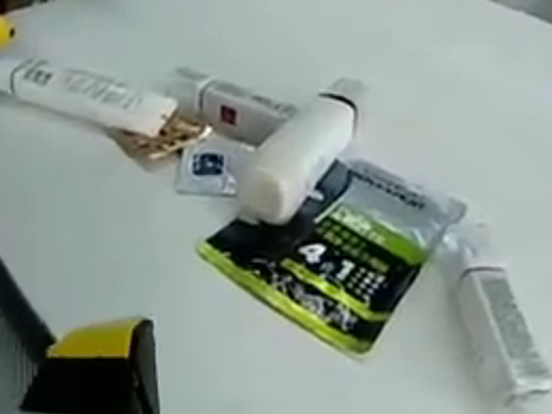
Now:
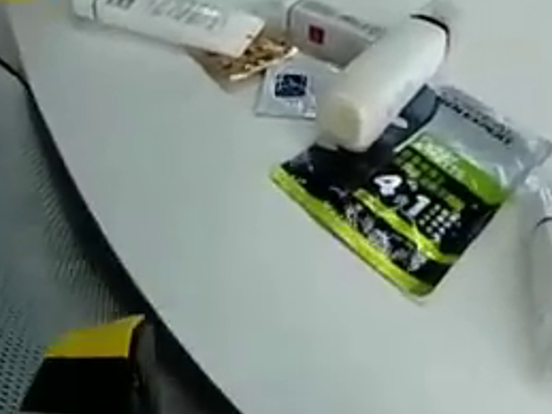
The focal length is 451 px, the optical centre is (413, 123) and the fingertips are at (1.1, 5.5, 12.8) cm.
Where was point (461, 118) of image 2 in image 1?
[374, 189]
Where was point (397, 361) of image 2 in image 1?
out of view
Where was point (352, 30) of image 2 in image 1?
[264, 110]
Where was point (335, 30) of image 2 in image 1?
[247, 111]
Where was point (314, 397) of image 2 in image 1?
out of view
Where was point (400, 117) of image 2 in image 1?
[316, 190]
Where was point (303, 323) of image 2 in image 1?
[247, 389]
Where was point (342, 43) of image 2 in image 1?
[254, 123]
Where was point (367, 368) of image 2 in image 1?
out of view
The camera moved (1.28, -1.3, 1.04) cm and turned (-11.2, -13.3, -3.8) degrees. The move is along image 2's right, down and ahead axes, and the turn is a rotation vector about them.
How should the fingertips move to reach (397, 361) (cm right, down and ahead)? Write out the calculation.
In image 1: out of view, so can't triangulate
Depth ≈ 18.8 cm
Right of the camera ≈ -0.7 cm
Down from the camera ≈ 11.1 cm
Offset = (right, down, depth) - fingertips = (-0.7, 11.1, 18.8) - (1.1, 5.5, 12.8) = (-1.8, 5.6, 6.0) cm
If I closed now, would that point be between the fingertips? no
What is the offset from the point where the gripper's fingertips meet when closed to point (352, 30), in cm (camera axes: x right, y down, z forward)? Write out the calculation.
In image 1: (264, 110)
Lens distortion: too large to triangulate
Depth ≈ 33.3 cm
Right of the camera = (x - centre x) × depth / focal length = (352 - 413) × 33.3 / 451 = -4.5 cm
Down from the camera = (y - centre y) × depth / focal length = (30 - 123) × 33.3 / 451 = -6.9 cm
Offset = (right, down, depth) - fingertips = (-4.5, -6.9, 33.3) - (1.1, 5.5, 12.8) = (-5.6, -12.4, 20.5) cm
If I closed now, would that point be between the fingertips? no
